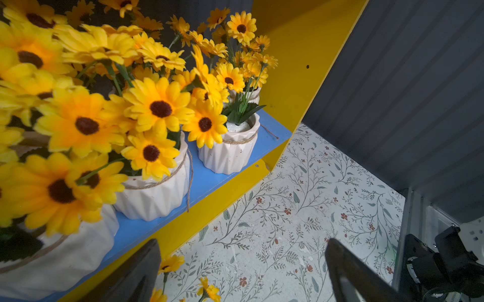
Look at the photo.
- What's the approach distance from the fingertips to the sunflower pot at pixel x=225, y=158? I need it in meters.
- 0.150 meters from the fingertips.
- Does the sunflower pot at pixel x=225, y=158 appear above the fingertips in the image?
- Yes.
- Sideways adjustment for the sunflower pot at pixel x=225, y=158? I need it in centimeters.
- 2.3 centimeters to the left or so.
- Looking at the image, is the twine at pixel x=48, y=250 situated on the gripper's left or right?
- Easy: left.
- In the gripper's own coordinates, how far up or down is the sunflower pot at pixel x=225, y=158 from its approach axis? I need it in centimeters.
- Move 3.1 centimeters down.
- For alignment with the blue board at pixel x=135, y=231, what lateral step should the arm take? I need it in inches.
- I'd say 4.7 inches to the left.
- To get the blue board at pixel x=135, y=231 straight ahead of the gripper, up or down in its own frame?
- Shift down.
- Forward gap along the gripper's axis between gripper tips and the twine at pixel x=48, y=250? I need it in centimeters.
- 1.1 centimeters in the pointing direction.
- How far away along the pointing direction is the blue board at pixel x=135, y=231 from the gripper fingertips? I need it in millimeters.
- It's 69 millimeters.
